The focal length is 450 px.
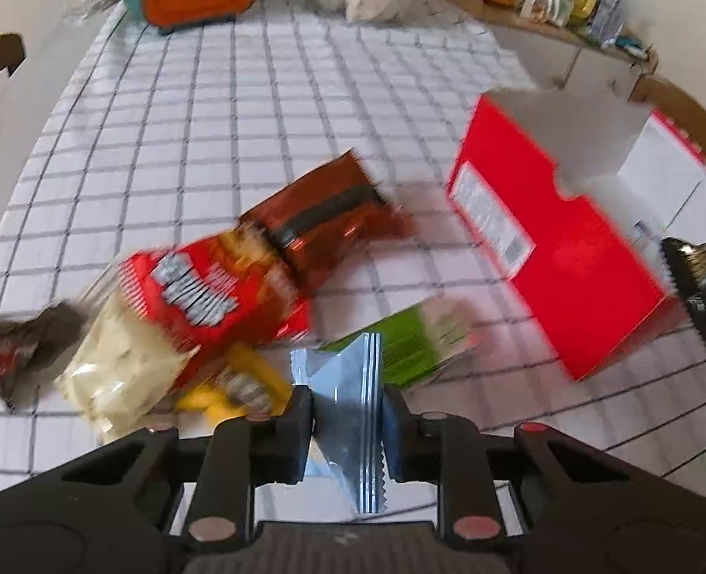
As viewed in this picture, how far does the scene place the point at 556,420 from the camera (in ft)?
0.911

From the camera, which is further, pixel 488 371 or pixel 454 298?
pixel 454 298

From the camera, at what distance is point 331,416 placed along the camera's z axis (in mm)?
141

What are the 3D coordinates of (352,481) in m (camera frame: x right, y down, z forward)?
(0.000, 0.059, 0.127)

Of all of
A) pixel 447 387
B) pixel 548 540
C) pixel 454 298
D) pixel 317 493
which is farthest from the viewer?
pixel 454 298

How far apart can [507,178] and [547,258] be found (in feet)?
0.223

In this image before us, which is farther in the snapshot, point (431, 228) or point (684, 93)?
point (684, 93)

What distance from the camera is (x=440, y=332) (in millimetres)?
284

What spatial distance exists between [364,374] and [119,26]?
694 mm

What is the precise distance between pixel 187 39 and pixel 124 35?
10.8 cm

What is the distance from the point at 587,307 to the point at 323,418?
0.215m

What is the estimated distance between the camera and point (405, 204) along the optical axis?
386 mm

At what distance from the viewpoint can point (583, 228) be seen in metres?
0.263

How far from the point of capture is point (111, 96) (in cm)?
43.2

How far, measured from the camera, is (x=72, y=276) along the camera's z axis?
0.931 feet

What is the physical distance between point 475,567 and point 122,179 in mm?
393

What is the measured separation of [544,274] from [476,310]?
5.8cm

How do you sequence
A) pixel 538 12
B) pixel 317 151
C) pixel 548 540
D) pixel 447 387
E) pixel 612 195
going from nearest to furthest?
pixel 548 540 → pixel 447 387 → pixel 317 151 → pixel 612 195 → pixel 538 12

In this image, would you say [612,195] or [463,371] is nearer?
[463,371]

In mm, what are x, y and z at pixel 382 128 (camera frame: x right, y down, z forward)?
(32, -167, 456)

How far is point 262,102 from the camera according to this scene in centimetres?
45.7

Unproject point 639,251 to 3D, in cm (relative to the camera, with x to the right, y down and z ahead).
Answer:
(28.5, -3.5, 38.2)

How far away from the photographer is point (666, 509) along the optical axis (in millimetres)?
55
